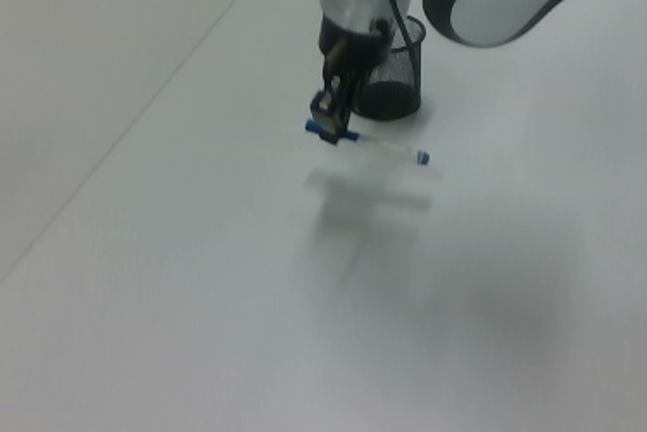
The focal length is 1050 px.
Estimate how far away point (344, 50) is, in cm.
102.5
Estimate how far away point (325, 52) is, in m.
1.043
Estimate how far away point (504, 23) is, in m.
0.871
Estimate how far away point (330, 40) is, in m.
1.029
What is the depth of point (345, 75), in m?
1.047
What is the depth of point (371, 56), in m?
1.030
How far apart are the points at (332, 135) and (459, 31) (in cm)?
27.8
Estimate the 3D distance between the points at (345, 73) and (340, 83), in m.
0.013
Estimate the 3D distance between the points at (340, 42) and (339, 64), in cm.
2.7
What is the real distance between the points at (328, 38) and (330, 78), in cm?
4.6
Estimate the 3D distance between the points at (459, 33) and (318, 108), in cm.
21.1
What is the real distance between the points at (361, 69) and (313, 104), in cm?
6.0
